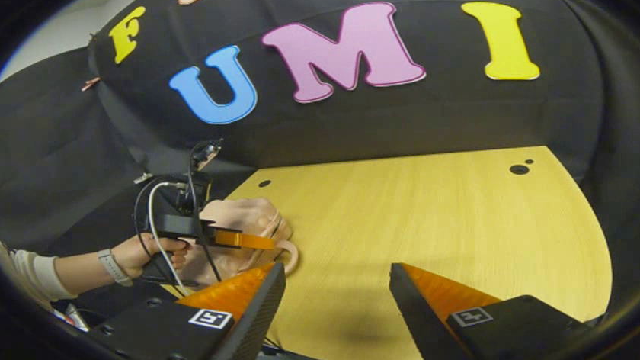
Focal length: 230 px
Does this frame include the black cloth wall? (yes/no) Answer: yes
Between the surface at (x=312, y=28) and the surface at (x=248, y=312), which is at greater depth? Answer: the surface at (x=312, y=28)
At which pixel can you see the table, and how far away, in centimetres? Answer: (x=435, y=226), 45.9 cm
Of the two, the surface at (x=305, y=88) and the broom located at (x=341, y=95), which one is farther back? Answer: not in this picture
